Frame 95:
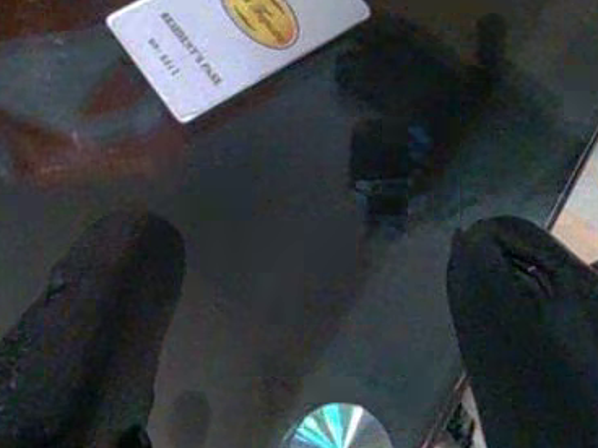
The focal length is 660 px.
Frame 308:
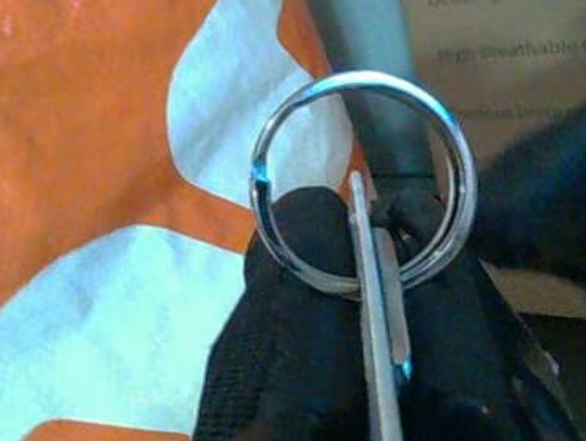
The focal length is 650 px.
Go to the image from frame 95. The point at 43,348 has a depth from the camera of 6.7 cm.
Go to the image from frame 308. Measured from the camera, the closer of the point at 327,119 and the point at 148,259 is the point at 148,259.
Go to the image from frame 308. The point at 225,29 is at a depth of 24.6 cm.
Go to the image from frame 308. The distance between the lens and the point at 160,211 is 23.4 cm.
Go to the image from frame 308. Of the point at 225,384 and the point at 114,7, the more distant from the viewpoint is the point at 114,7.
